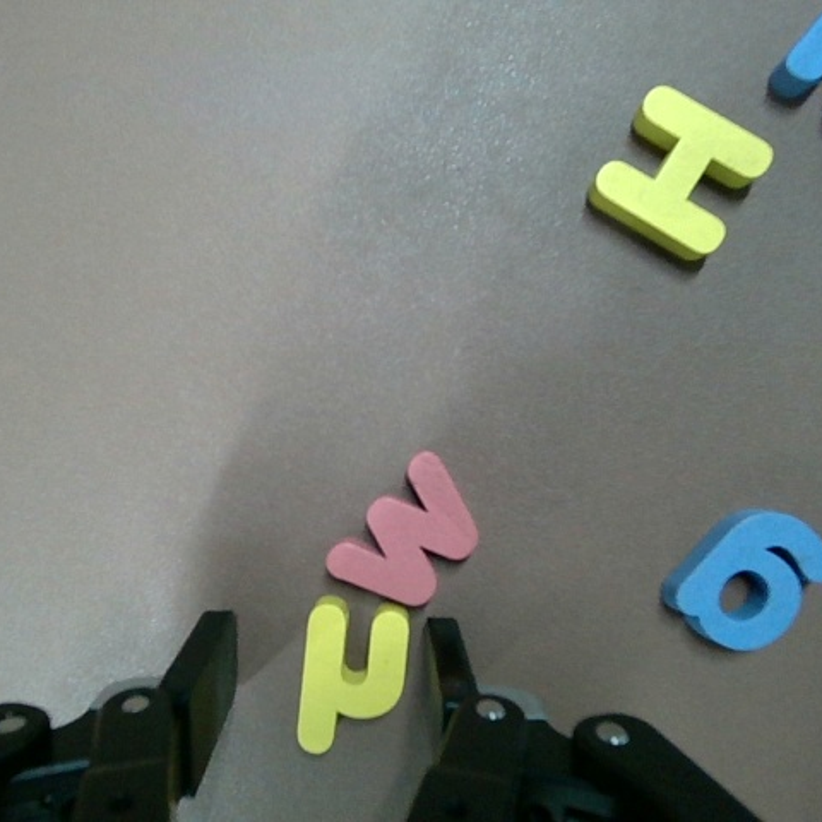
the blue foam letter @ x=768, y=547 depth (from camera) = 14.7 cm
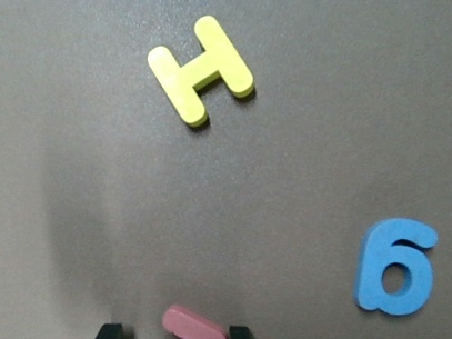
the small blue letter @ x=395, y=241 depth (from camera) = 14.9 cm
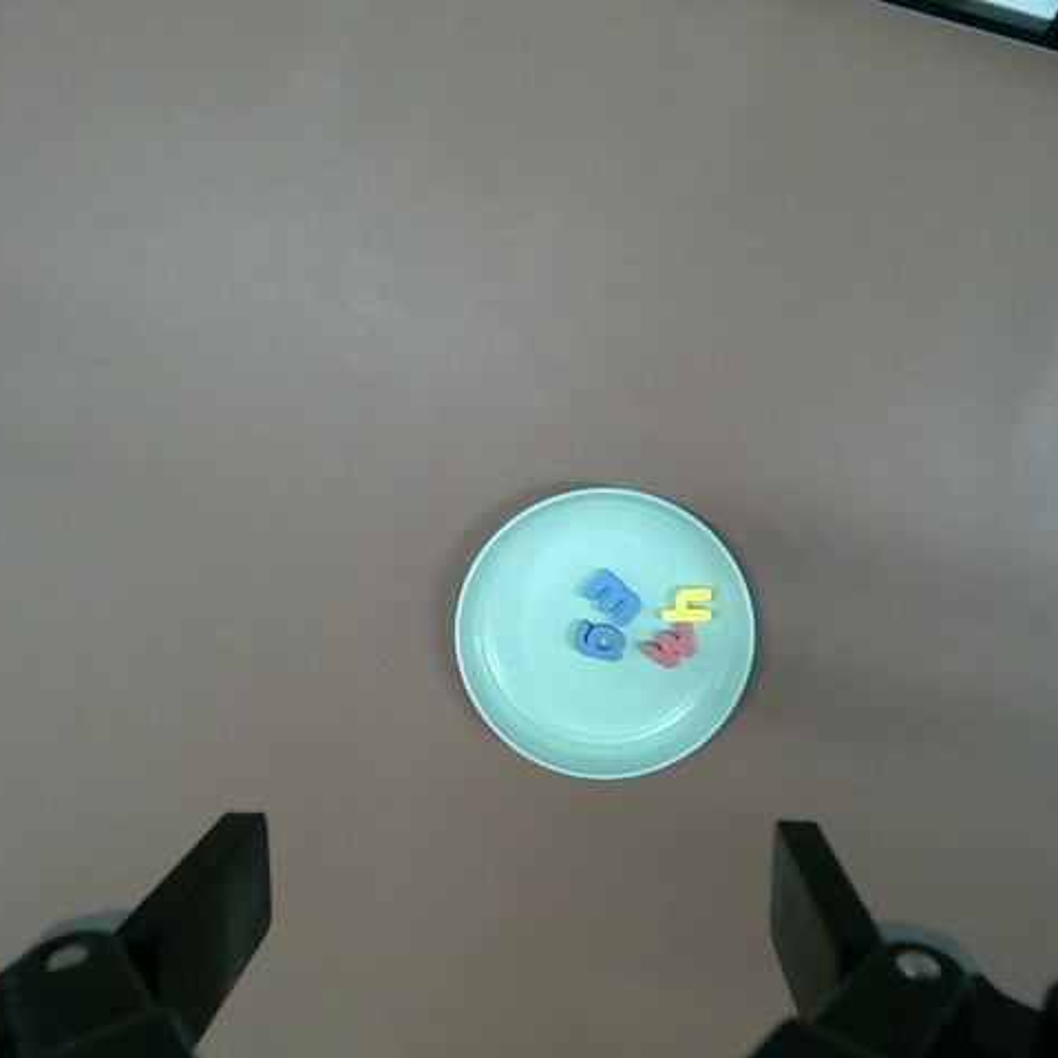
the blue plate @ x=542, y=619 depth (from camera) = 59.3 cm
